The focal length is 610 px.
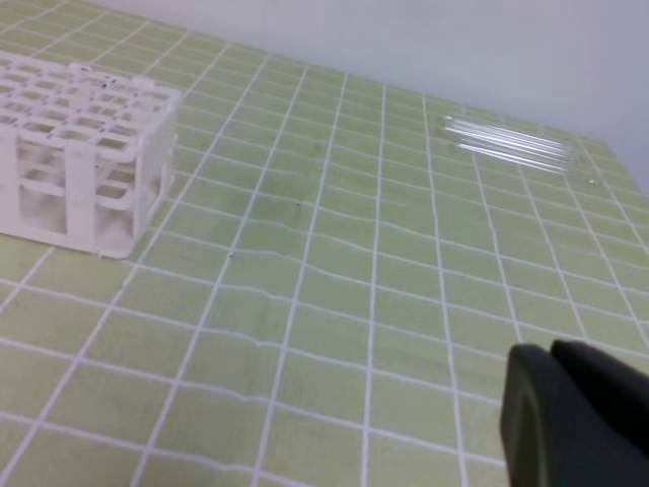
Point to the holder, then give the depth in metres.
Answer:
[81, 151], 0.321 metres

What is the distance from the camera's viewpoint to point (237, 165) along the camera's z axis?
48.4 cm

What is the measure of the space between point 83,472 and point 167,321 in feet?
0.31

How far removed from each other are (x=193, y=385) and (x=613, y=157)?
1.980 feet

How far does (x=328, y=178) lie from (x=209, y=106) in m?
0.15

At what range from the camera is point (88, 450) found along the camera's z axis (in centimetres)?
25.2

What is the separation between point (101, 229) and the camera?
0.37m

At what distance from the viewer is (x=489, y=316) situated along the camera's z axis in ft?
1.30

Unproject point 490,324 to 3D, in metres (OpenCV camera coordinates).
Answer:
(0.110, 0.041, 0.389)

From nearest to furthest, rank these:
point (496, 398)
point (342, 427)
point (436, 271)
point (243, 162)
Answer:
1. point (342, 427)
2. point (496, 398)
3. point (436, 271)
4. point (243, 162)

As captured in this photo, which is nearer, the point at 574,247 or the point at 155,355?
the point at 155,355

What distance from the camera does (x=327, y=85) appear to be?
0.69m

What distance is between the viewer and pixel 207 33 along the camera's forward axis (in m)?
0.74

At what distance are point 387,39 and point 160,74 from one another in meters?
0.28

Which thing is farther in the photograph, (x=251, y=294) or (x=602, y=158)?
(x=602, y=158)

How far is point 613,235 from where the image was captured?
53.5 cm

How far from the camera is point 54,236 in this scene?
352mm

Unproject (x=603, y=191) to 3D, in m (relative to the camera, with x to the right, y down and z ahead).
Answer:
(0.286, -0.068, 0.616)
